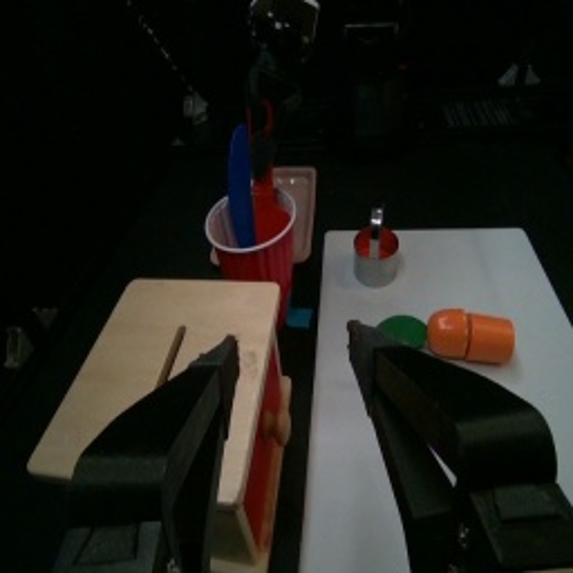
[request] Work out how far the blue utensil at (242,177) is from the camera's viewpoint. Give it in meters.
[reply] It's roughly 0.369 meters from the lens.
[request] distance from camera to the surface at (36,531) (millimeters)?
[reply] Approximately 299 millimeters.
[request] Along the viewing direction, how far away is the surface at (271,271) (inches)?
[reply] Somewhere near 13.7 inches.
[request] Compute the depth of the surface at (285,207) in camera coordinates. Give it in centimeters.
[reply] The surface at (285,207) sits about 37.6 centimeters away.
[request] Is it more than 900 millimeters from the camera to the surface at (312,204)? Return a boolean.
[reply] false
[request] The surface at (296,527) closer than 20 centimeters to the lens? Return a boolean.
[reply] false
